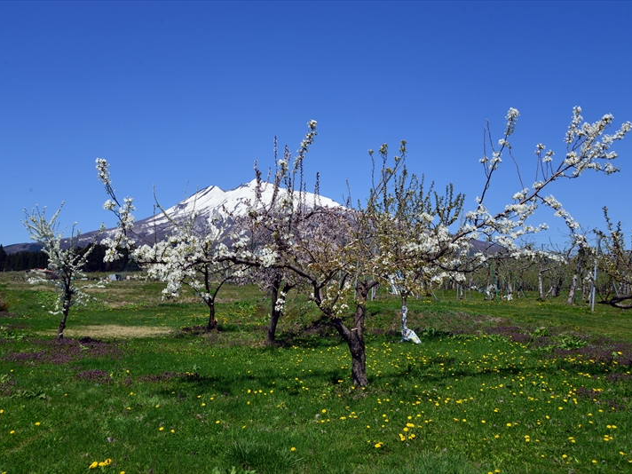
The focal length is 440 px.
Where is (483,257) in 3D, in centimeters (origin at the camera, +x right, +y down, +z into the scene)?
(498, 63, 1328)

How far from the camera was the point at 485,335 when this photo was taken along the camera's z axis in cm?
2390

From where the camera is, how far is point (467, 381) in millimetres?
13691

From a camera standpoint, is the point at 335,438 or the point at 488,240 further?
the point at 488,240

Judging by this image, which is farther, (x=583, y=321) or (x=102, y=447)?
(x=583, y=321)

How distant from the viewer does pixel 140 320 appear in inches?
1407

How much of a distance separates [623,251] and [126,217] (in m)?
14.4

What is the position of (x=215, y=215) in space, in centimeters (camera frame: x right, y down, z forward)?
(-300, -64, 1315)

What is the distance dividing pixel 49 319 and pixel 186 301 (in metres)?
22.9

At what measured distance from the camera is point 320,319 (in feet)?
93.2

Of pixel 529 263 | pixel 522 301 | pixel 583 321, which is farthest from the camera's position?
pixel 522 301

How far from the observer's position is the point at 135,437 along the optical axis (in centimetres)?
909

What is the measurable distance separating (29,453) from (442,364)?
13.2 meters

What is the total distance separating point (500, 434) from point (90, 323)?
32.2m

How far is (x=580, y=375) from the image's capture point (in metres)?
14.4

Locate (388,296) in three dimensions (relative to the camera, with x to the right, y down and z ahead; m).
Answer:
(10.02, 8.22, 61.74)

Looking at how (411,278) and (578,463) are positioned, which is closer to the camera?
(578,463)

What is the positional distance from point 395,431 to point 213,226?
28.5ft

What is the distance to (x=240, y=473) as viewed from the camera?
285 inches

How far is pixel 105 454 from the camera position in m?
8.22

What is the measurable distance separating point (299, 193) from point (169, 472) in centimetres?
1109

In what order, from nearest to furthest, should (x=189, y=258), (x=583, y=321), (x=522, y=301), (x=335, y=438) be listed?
(x=335, y=438) < (x=189, y=258) < (x=583, y=321) < (x=522, y=301)

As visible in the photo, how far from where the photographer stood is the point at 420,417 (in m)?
10.1
